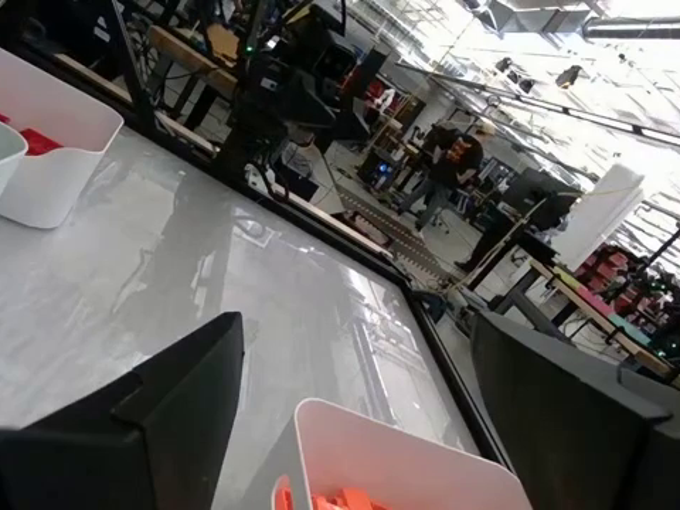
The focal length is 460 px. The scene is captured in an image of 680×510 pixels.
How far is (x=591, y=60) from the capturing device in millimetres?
4029

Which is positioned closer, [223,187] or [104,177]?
[104,177]

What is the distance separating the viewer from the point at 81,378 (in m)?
0.261

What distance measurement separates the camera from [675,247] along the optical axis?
331.4 cm

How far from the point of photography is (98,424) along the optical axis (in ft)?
0.191

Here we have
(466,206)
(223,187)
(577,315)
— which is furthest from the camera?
(466,206)

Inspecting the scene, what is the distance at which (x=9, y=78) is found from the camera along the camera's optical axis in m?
0.419

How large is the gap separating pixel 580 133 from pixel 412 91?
1.471 m

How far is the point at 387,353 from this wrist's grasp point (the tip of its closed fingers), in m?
0.453

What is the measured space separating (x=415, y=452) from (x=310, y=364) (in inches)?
5.73

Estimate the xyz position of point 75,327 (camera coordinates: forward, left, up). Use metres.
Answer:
(0.286, 0.170, -0.047)

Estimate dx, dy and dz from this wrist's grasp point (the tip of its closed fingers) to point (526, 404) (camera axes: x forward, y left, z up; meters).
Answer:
(-0.023, -0.030, -0.008)

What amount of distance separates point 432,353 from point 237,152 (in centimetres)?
40.7

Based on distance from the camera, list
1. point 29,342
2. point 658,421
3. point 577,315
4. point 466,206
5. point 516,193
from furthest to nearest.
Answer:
point 466,206 → point 516,193 → point 577,315 → point 29,342 → point 658,421

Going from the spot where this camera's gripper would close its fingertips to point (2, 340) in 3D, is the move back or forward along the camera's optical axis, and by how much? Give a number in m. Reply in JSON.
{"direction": "forward", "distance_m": 0.137}

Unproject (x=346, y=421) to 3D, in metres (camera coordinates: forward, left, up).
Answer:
(0.288, -0.004, -0.103)

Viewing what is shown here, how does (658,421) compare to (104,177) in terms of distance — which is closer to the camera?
(658,421)

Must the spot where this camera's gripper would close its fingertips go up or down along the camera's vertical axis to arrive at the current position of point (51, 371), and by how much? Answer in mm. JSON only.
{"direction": "down", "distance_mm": 47}

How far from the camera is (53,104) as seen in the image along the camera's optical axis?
437mm

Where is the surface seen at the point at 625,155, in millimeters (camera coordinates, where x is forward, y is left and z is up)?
(3975, -2355, 827)

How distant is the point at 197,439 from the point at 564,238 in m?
3.589

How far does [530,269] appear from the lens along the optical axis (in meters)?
3.043

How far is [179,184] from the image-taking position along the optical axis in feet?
1.832

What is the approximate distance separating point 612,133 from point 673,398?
181.42 inches

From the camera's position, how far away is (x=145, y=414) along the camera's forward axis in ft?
0.200

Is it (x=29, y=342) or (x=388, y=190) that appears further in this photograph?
(x=388, y=190)

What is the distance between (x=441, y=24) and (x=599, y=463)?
4.694 m
